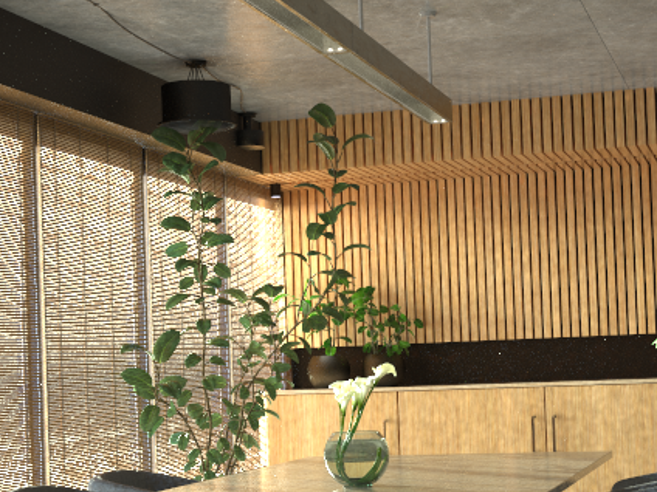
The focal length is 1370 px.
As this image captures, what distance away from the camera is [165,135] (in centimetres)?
892

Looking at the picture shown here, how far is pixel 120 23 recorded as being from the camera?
7.99m

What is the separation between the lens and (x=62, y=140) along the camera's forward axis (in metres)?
8.72

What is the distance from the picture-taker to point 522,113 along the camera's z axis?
10711 mm

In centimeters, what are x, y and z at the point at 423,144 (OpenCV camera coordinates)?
(76, -80, 1094)

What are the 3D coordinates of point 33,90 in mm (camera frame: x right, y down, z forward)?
(-1669, -878, 7935)

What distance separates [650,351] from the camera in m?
11.6

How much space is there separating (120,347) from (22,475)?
149 cm

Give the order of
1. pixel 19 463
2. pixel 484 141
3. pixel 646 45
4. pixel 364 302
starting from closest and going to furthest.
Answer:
pixel 19 463 → pixel 646 45 → pixel 484 141 → pixel 364 302

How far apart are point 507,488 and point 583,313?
6061 millimetres

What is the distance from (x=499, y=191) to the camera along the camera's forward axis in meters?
11.9

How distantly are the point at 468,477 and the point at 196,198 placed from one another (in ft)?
13.4

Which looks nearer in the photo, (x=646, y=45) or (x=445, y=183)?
(x=646, y=45)

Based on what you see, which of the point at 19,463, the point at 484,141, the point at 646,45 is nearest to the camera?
the point at 19,463

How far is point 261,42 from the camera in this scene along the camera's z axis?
8641mm

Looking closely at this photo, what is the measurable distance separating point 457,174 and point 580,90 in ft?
5.22

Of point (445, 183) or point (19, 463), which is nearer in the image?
point (19, 463)

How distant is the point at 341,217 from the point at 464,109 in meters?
1.93

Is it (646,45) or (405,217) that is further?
(405,217)

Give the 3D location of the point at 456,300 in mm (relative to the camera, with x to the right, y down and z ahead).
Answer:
(1116, 481, 11930)

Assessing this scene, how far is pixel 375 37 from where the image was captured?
8602 mm

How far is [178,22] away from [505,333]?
4884 millimetres

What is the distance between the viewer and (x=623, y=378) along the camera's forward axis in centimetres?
1149
